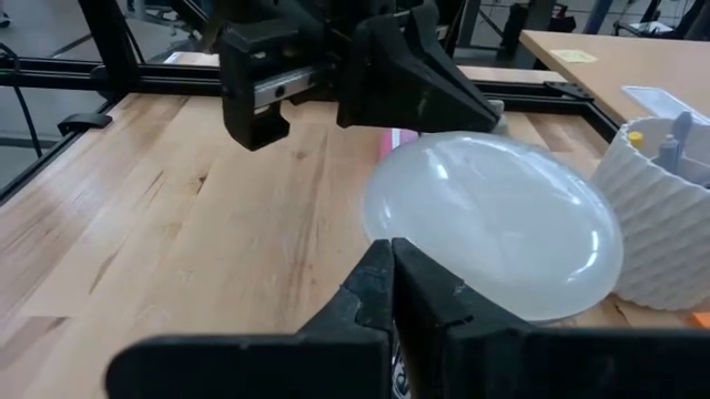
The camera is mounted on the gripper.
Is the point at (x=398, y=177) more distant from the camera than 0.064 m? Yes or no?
yes
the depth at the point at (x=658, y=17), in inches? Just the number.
120.5
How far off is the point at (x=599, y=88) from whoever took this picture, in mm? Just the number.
675
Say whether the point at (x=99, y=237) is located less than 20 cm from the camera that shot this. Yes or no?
no
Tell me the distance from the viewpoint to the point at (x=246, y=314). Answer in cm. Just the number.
28.0
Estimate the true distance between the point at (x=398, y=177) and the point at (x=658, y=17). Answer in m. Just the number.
4.205
